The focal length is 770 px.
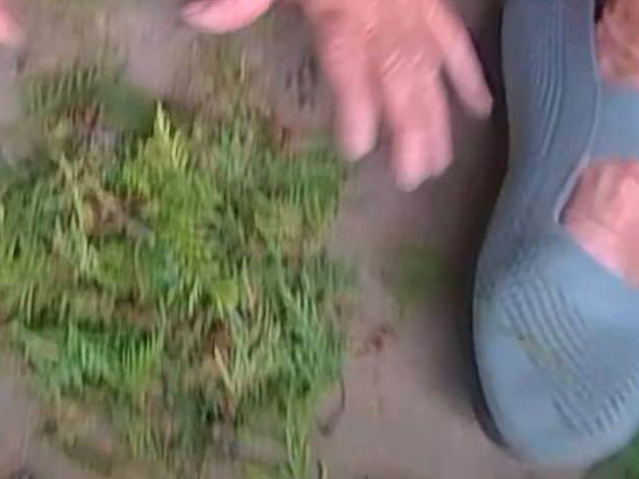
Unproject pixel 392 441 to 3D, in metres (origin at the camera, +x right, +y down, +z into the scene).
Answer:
(0.030, 0.086, 0.328)

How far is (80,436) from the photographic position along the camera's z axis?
0.30 m

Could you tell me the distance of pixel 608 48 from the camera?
33.3cm

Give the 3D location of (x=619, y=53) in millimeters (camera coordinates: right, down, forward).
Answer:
(116, -73, 329)

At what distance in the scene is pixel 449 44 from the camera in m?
0.38

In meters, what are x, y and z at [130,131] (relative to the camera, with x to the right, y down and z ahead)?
(-0.089, -0.050, 0.352)

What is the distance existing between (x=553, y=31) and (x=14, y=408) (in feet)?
0.94

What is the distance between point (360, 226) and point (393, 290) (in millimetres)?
34

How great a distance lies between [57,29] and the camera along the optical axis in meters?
0.39

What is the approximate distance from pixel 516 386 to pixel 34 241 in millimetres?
207

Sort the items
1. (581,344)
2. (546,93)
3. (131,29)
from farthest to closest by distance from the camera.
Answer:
(131,29) > (546,93) > (581,344)

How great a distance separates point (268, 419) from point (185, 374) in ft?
0.13

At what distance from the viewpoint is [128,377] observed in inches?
12.16

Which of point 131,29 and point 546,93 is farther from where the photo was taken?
point 131,29

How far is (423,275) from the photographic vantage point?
0.36 m

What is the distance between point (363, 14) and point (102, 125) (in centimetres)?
12.7

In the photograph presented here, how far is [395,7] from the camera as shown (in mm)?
363

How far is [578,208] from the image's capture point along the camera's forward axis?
0.32 m

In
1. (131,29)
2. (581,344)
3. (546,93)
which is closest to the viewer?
(581,344)

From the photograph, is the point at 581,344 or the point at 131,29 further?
the point at 131,29

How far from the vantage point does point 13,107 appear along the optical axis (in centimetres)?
36.6

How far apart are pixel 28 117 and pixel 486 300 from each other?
227 mm

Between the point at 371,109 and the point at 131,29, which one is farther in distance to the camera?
the point at 131,29
